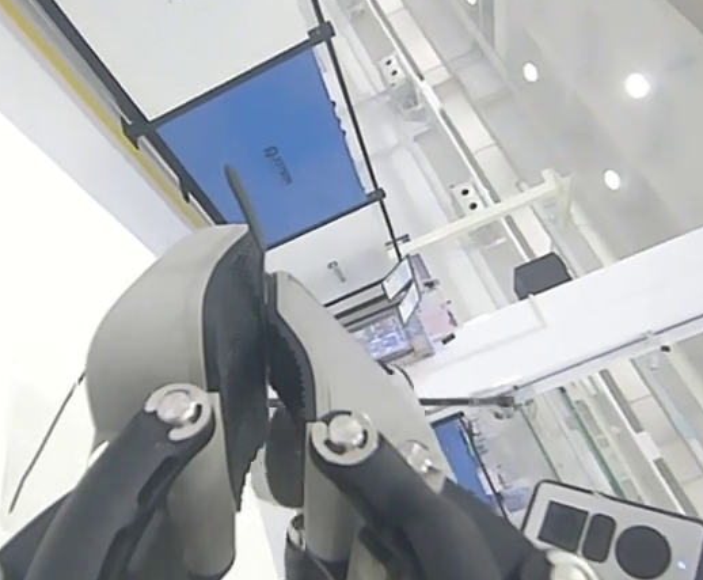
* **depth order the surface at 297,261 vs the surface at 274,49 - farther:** the surface at 297,261
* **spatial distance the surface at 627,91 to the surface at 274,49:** 11.0 feet
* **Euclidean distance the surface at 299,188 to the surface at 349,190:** 0.8 feet
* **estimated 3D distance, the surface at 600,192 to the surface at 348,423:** 17.5 feet
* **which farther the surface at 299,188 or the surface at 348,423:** the surface at 299,188
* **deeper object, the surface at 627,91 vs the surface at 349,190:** the surface at 627,91
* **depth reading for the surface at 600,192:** 16.5 feet
